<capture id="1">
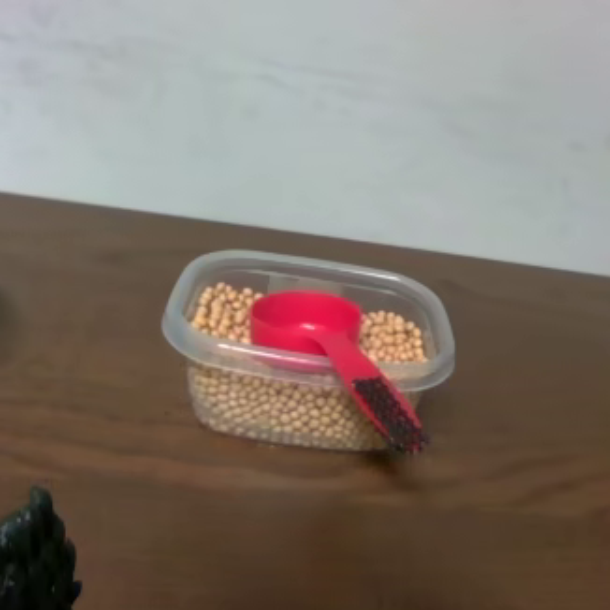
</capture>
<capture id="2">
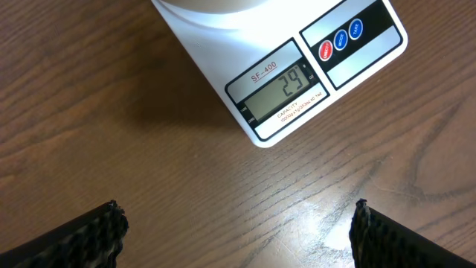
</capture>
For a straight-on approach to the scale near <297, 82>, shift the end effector 47 mm right and 24 mm up.
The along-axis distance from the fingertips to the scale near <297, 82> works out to 122 mm.
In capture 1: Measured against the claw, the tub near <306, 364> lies left.
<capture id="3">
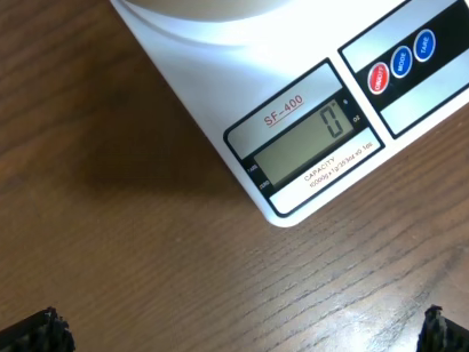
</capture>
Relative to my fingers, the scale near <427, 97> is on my right.
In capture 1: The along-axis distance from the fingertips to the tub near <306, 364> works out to 196 mm.
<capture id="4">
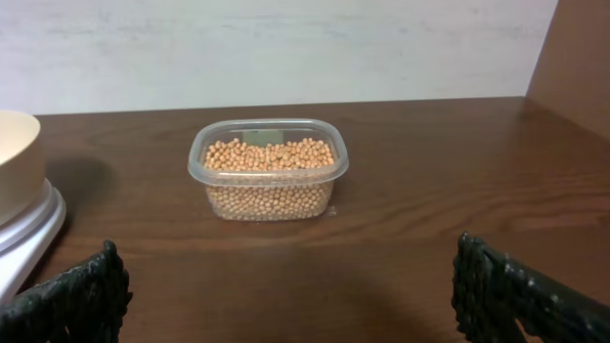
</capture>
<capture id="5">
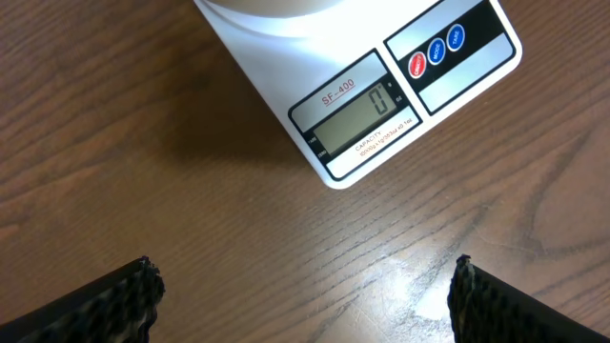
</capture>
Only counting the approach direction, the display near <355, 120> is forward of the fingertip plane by 118 mm.
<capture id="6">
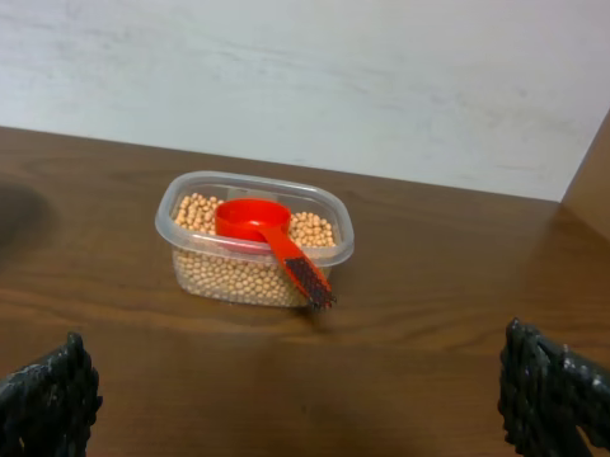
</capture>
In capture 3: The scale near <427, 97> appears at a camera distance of 194 mm.
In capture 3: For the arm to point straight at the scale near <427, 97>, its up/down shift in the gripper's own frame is 38 mm up.
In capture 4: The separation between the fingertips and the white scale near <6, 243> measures 304 mm.
